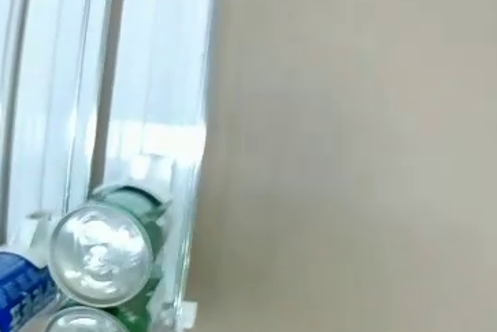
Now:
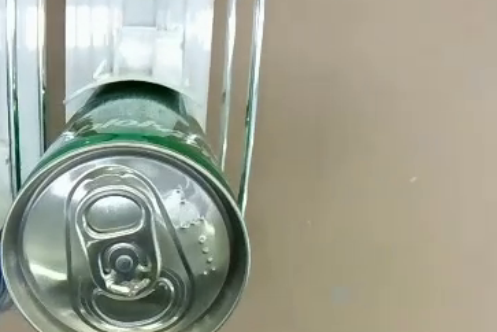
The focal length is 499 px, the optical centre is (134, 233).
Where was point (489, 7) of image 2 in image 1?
[398, 143]
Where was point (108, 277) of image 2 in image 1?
[92, 260]
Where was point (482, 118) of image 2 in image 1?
[392, 225]
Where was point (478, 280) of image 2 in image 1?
out of view
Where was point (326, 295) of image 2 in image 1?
out of view
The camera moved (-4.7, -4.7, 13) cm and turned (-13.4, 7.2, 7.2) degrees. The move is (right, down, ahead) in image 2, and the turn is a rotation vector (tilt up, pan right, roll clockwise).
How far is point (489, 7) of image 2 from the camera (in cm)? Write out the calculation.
Match in image 1: (398, 143)
Lens distortion: too large to triangulate
Estimated depth ≈ 19.7 cm
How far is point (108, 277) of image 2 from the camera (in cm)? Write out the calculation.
Match in image 1: (92, 260)
Lens distortion: small
With the camera's turn undone = (92, 260) rotated by (13.4, -7.2, -7.2) degrees = (23, 151)
Shift in y = 151 - 277 = -126 px
Pixels from centre = 151 - 233 = -82 px
Depth = (focal length * move down - pixels from centre * move ahead) / shift = (499 * (-4.7) - (-82) * 13) / (-126) = (-2345.3 - (-1066)) / (-126) = -1279.3 / (-126) = 10.2 cm
